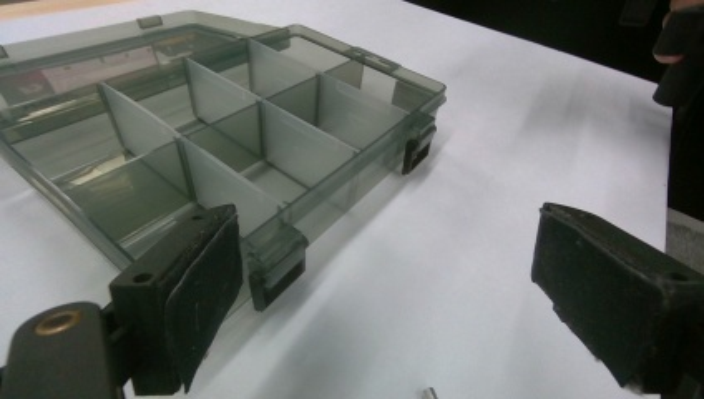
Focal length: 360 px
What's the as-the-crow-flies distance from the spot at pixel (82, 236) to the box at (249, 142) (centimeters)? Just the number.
9
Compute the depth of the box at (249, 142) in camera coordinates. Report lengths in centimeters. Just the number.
20
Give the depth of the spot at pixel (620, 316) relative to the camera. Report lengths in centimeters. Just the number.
7
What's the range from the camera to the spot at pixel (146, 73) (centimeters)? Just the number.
20
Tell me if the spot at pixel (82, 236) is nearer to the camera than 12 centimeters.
nope
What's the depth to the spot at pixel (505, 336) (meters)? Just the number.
0.16
